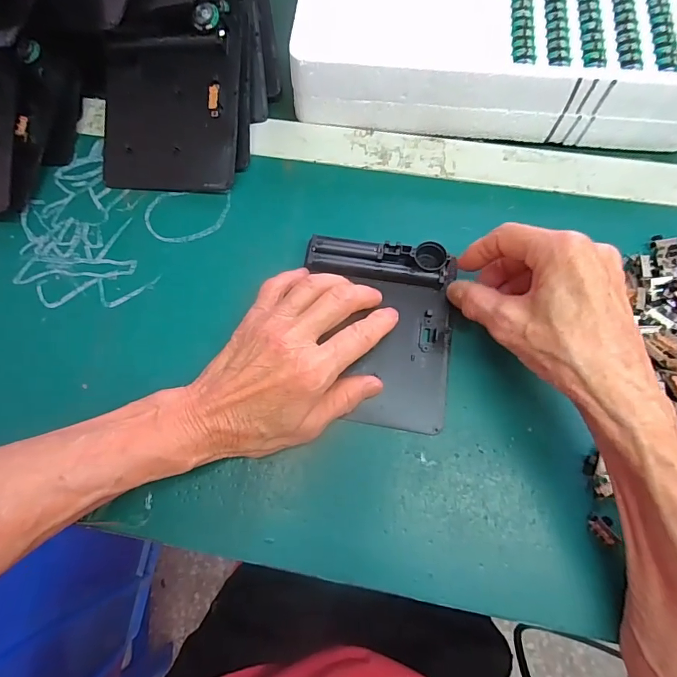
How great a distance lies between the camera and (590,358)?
212 mm

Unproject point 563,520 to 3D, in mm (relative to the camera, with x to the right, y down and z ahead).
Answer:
(135, 111, 269)

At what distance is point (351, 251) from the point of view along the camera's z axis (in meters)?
0.304

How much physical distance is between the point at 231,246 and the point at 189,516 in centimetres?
19.4

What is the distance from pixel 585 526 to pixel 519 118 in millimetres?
296

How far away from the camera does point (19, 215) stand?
0.320 meters

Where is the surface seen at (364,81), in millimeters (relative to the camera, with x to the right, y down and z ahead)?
(18, -195, 320)

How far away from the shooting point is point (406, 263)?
0.305 metres

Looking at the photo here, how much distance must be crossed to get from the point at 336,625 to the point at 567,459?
23.7 cm

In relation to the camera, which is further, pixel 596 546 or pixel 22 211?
pixel 22 211

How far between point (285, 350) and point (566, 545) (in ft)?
0.672

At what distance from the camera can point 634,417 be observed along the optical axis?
0.670 feet

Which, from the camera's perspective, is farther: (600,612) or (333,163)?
(333,163)

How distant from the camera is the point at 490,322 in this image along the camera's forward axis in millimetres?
251

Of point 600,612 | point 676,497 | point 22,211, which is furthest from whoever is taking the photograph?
point 22,211

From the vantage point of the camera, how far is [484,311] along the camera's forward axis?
25.7 centimetres

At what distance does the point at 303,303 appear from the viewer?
261mm

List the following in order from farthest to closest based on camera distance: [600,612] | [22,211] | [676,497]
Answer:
[22,211] → [600,612] → [676,497]

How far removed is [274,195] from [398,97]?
0.395ft

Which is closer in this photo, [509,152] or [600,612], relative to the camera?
[600,612]

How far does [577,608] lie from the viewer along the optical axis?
255 mm

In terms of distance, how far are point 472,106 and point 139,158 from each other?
26.6 cm

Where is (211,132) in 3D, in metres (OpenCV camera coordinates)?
(-0.101, -0.162, 0.323)
